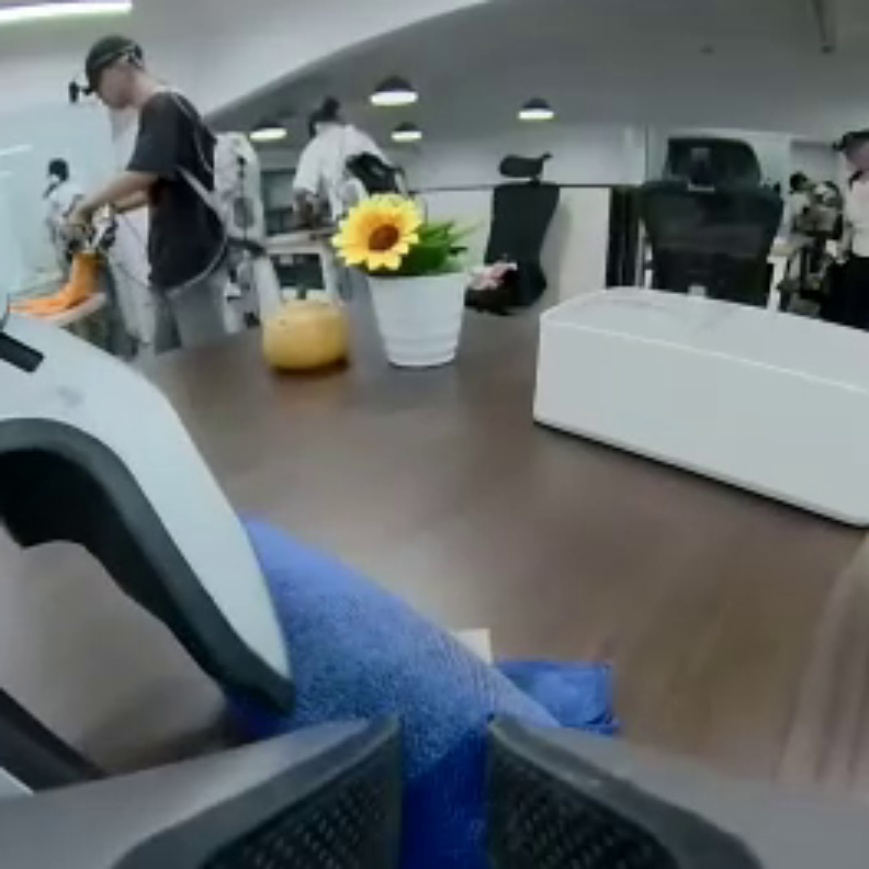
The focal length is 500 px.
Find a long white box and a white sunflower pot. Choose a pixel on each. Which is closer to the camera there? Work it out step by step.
Long white box: pixel (788, 409), depth ≈ 26.0 cm
White sunflower pot: pixel (413, 307), depth ≈ 48.5 cm
Comparison: 26.0 < 48.5
Closer: long white box
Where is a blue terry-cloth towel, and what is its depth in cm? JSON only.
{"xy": [363, 653], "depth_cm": 11.4}
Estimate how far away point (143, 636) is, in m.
0.21
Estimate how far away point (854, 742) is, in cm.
14.6
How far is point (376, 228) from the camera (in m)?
0.47
